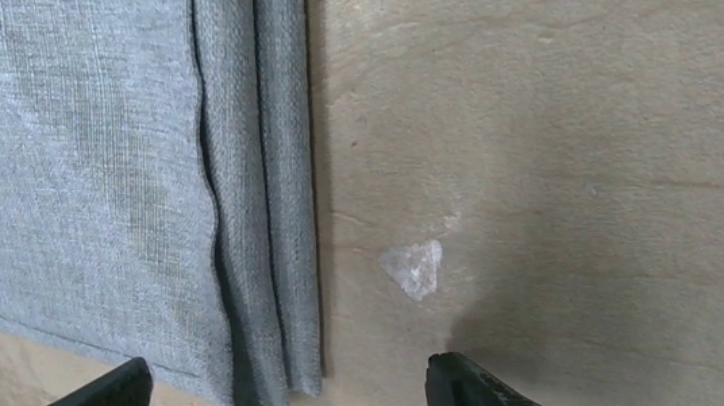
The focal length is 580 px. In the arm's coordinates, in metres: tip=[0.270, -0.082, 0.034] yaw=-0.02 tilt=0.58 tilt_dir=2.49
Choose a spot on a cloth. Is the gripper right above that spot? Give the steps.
Cloth: pixel (43, 93)
Spot straight below the gripper: (339, 323)
Error right in the picture ≈ -0.088 m
Error up in the picture ≈ 0.058 m
Picture right, in the arm's axes = (cos(yaw), sin(yaw)) = (cos(-0.02), sin(-0.02)) = (1.000, -0.020)
Picture up, in the arm's axes = (-sin(yaw), cos(yaw)) = (0.020, 1.000)
Move = error right · picture right + error up · picture up = -0.088 · (1.000, -0.020) + 0.058 · (0.020, 1.000) = (-0.087, 0.060) m
New position = tip + move = (0.270, -0.082) + (-0.087, 0.060) = (0.183, -0.022) m
Distance to move = √((-0.087)² + 0.060²) = 0.106 m
Lined up (within 0.02 m)? 0.106 ≥ 0.02, so no
